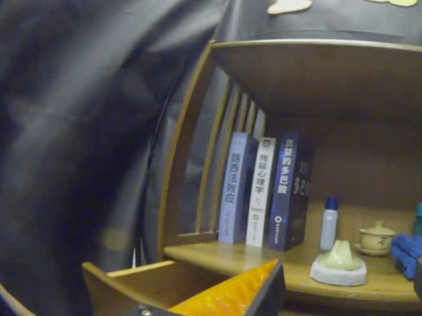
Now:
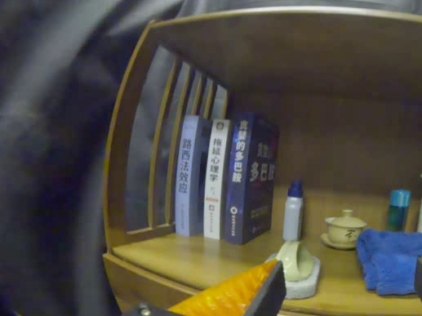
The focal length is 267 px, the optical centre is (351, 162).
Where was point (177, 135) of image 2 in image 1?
[226, 150]
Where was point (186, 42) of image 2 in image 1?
[240, 65]
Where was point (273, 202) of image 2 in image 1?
[307, 216]
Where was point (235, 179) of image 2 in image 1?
[281, 191]
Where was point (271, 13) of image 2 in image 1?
[325, 46]
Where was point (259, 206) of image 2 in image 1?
[297, 219]
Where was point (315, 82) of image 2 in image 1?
[349, 108]
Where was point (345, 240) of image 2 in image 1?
[378, 247]
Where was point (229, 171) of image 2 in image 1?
[275, 184]
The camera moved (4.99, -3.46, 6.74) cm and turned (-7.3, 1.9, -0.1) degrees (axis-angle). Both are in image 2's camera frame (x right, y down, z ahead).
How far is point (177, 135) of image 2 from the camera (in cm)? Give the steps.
Same point in image 1: (226, 150)
Lens distortion: too large to triangulate
Depth ≈ 41.4 cm
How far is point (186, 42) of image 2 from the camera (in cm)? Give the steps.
Same point in image 1: (240, 65)
Lens distortion: too large to triangulate
Depth ≈ 33.3 cm
